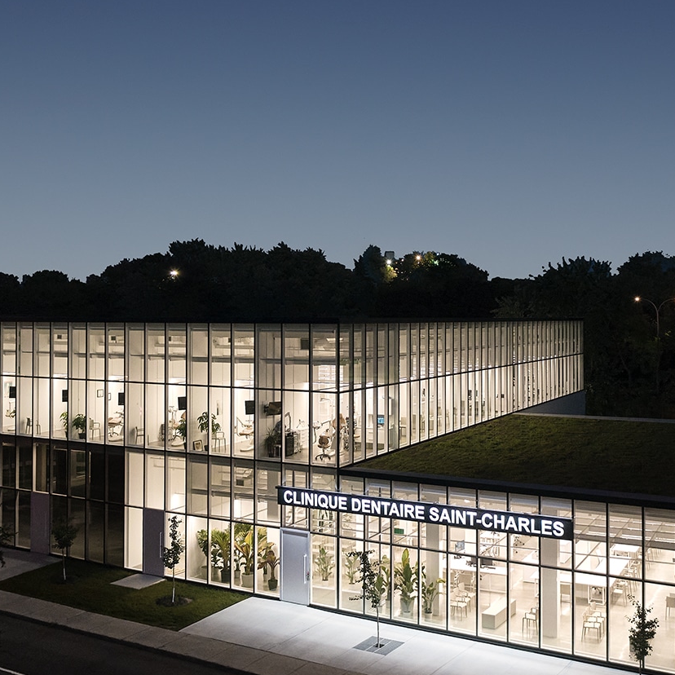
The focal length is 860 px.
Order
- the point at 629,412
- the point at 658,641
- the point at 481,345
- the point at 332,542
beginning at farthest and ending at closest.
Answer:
1. the point at 629,412
2. the point at 481,345
3. the point at 332,542
4. the point at 658,641

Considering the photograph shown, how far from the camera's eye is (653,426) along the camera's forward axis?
1606 inches

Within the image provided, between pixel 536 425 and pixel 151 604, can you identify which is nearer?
pixel 151 604

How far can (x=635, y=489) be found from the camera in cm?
2585

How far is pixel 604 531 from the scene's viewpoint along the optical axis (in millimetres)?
24506

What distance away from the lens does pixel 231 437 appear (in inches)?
1239

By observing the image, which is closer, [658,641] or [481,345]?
[658,641]

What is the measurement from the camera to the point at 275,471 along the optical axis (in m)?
30.7

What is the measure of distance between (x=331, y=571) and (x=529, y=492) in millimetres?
7734

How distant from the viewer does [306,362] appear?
30.1 m

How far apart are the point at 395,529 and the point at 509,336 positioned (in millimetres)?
18099

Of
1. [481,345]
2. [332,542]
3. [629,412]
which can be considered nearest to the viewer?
[332,542]

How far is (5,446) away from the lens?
36.7 meters

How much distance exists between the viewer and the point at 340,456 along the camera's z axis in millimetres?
29723

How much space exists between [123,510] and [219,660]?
35.0 ft

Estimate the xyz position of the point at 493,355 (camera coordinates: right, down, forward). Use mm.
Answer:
(7547, 853, 41505)

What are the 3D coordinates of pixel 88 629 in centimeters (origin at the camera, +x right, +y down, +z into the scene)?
(-774, 908, 2708)

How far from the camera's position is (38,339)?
35.6m

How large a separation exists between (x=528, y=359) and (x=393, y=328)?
1618 cm

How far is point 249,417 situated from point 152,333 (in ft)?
17.5

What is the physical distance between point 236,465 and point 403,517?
24.1 feet

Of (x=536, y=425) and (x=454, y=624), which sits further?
(x=536, y=425)

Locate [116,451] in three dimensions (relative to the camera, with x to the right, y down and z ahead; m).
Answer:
(-8.64, 4.44, 33.84)
